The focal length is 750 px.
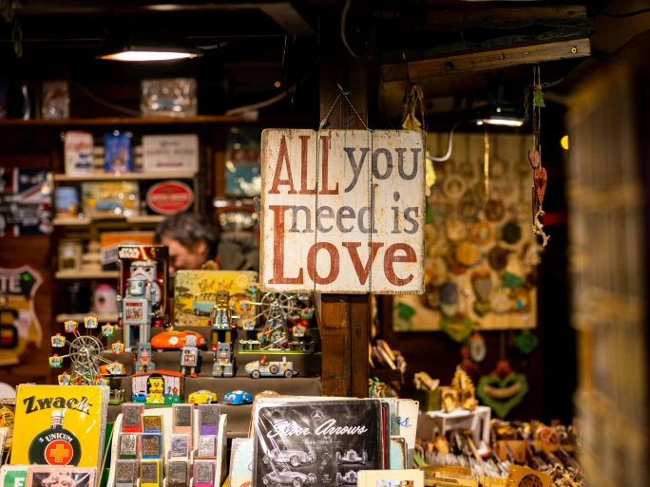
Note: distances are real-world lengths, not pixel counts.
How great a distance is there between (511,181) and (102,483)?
4.29m

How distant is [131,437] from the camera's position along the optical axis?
3.28 meters

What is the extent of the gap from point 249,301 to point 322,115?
1.20 meters

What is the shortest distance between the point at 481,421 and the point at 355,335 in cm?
230

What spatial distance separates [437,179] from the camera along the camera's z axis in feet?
20.6

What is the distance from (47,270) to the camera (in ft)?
20.9

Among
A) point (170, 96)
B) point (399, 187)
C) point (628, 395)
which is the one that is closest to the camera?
point (628, 395)

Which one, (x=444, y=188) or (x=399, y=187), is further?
(x=444, y=188)

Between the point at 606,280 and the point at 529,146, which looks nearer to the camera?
the point at 606,280

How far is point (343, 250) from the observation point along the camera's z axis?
10.5ft

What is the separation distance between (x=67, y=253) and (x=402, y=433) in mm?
3824

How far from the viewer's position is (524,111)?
492 centimetres

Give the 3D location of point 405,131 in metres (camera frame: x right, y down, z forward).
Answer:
(0.34, -0.48, 3.20)

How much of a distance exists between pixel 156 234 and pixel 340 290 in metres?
2.60

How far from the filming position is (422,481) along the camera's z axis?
2990 millimetres

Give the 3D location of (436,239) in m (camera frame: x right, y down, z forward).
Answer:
(0.94, -0.03, 6.33)

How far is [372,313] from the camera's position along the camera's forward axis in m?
5.45

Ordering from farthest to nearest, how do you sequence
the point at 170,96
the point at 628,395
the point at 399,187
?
the point at 170,96 > the point at 399,187 > the point at 628,395

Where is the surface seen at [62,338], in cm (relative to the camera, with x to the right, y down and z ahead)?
(-125, 45, 354)

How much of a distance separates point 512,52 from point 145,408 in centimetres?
236

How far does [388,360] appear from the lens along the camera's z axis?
4594mm

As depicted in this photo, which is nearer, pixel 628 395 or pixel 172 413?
pixel 628 395

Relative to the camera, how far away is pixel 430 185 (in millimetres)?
4869
